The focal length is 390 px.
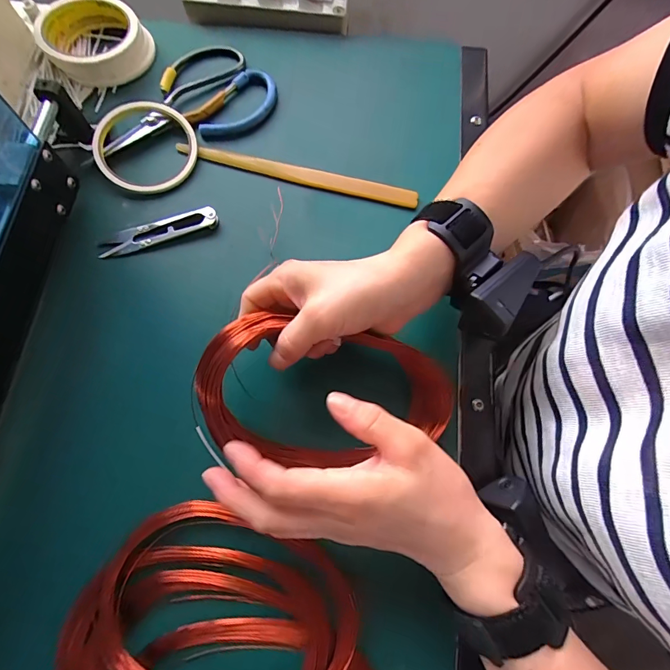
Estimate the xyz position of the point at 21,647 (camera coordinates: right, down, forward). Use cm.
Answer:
(-20.9, 20.8, 25.7)

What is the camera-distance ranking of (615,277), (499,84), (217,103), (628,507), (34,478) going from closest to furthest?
(628,507) < (615,277) < (34,478) < (217,103) < (499,84)

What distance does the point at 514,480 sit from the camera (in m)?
0.262

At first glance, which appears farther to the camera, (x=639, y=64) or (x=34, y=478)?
(x=34, y=478)

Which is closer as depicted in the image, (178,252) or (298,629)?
(298,629)

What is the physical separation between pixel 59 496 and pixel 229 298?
20.4cm

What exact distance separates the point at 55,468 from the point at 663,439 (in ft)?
1.288

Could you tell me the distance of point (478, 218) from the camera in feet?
0.814

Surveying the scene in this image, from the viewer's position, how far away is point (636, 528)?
0.185 metres

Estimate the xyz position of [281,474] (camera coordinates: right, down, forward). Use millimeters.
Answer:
(-27, 72, 200)

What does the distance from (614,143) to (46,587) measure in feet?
1.647

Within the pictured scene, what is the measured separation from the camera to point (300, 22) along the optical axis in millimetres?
408

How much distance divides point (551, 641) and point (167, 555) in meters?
0.232

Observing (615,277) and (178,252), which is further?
(178,252)

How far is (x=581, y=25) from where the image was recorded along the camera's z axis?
936 mm

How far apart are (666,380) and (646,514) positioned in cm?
6.7

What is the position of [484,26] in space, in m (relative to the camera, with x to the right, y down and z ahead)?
(0.370, -0.763, 0.954)

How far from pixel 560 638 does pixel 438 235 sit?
8.97 inches

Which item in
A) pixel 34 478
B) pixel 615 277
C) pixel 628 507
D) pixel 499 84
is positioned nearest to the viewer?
pixel 628 507

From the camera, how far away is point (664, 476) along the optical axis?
182mm

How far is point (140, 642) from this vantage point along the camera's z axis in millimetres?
250

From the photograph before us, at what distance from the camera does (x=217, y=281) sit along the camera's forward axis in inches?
14.05

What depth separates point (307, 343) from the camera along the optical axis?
237 millimetres
